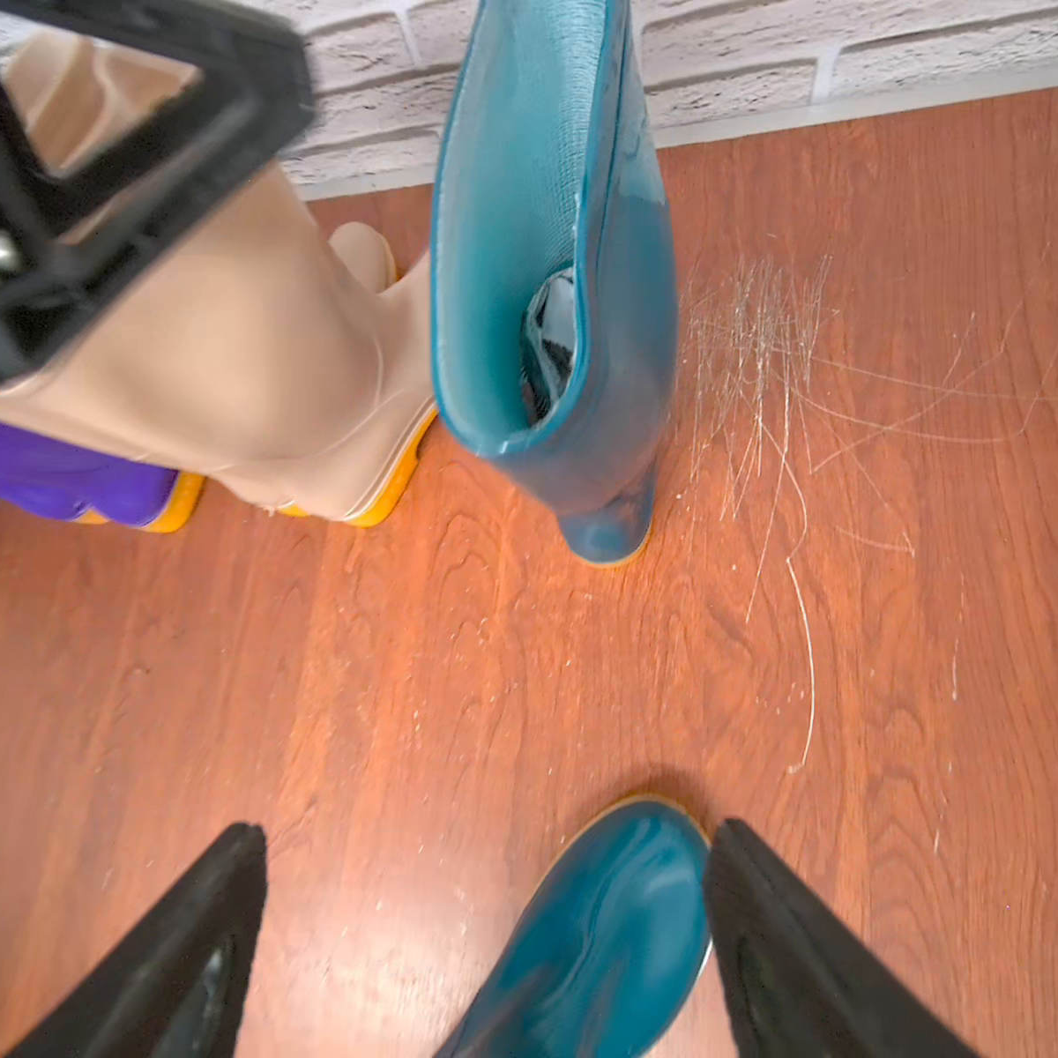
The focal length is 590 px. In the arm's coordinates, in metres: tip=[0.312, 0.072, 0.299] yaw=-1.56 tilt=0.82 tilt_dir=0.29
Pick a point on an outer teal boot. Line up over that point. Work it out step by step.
Outer teal boot: at (590, 982)
Spot straight below the gripper: (627, 765)
Offset right in the image ≈ -0.021 m
Offset up in the image ≈ -0.096 m
Image right, in the arm's axes = (cos(yaw), sin(yaw)) = (cos(-1.56), sin(-1.56)) = (0.011, -1.000)
Image up, in the arm's axes = (-sin(yaw), cos(yaw)) = (1.000, 0.011)
Move = offset right × image right + offset up × image up = -0.021 × (0.011, -1.000) + (-0.096) × (1.000, 0.011) = (-0.096, 0.020) m
Goal = tip + move = (0.312, 0.072) + (-0.096, 0.020) = (0.216, 0.092) m
Length of the move = √((-0.096)² + 0.020²) = 0.098 m
Already lined up (within 0.02 m)? 0.098 ≥ 0.02, so no
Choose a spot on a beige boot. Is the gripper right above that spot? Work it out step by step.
Beige boot: at (249, 372)
Spot straight below the gripper: (627, 765)
Offset right in the image ≈ -0.162 m
Offset up in the image ≈ 0.177 m
Image right, in the arm's axes = (cos(yaw), sin(yaw)) = (cos(-1.56), sin(-1.56)) = (0.011, -1.000)
Image up, in the arm's axes = (-sin(yaw), cos(yaw)) = (1.000, 0.011)
Move = offset right × image right + offset up × image up = -0.162 × (0.011, -1.000) + 0.177 × (1.000, 0.011) = (0.175, 0.164) m
Goal = tip + move = (0.312, 0.072) + (0.175, 0.164) = (0.487, 0.236) m
Length of the move = √(0.175² + 0.164²) = 0.240 m
Lined up (within 0.02 m)? 0.240 ≥ 0.02, so no
